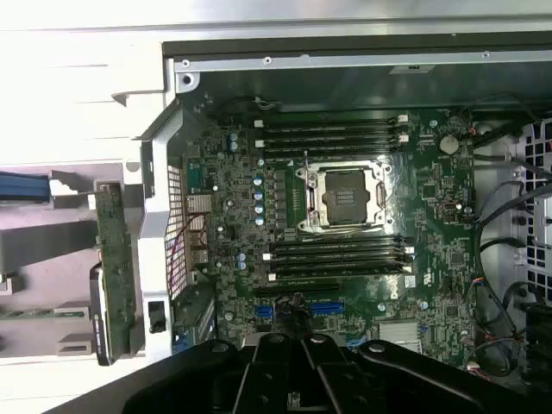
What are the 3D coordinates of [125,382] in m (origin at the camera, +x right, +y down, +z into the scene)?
(-0.037, 0.043, 0.083)

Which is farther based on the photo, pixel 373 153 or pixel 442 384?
pixel 373 153

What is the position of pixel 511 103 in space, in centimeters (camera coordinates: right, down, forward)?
(24.6, -11.2, 34.9)

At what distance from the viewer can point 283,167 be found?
1.174ft

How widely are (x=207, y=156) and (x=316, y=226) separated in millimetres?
136

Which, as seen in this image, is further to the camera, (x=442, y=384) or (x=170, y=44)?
(x=170, y=44)

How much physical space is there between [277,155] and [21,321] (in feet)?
1.031

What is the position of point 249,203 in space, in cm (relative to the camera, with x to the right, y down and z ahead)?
(-2.7, -0.7, 35.8)

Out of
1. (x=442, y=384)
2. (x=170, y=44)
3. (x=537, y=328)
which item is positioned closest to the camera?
(x=442, y=384)

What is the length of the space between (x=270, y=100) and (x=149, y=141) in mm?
133

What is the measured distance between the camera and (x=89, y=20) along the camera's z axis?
14.34 inches

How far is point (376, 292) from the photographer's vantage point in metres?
0.367

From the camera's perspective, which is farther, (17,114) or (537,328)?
(17,114)

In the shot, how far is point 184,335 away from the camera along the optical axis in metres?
0.248

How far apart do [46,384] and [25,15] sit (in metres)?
0.406

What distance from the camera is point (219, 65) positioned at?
0.208 meters

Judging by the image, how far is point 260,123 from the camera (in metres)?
0.339

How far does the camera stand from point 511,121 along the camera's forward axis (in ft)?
1.234

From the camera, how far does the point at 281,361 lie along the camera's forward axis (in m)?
0.093

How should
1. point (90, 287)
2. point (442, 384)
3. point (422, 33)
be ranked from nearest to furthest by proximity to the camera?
point (442, 384), point (90, 287), point (422, 33)

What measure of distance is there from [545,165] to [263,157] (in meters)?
0.294

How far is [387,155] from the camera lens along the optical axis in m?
0.361

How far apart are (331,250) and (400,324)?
11.1cm
